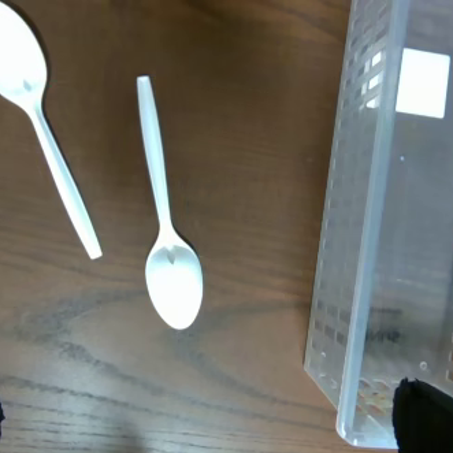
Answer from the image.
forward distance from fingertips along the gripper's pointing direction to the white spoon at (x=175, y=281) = 18.8 cm.
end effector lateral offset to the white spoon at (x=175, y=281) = 1.1 cm left.
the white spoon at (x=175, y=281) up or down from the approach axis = Down.
